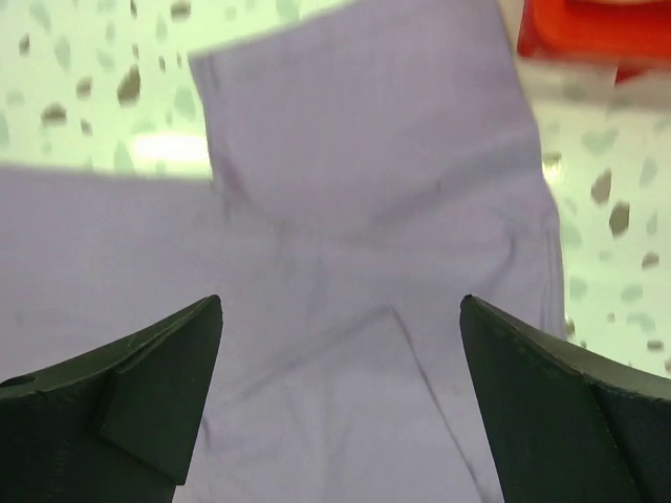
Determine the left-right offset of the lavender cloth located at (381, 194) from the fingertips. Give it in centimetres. Should be 2.5 centimetres to the right.
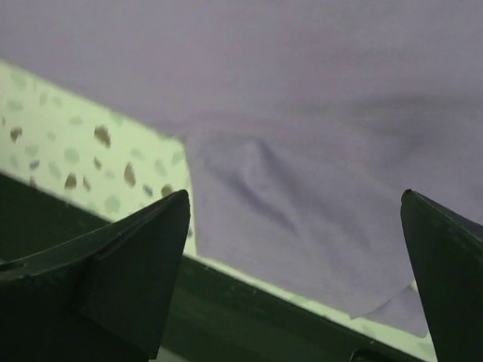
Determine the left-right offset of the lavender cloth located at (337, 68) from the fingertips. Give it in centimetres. Should be 2.6 centimetres to the right.
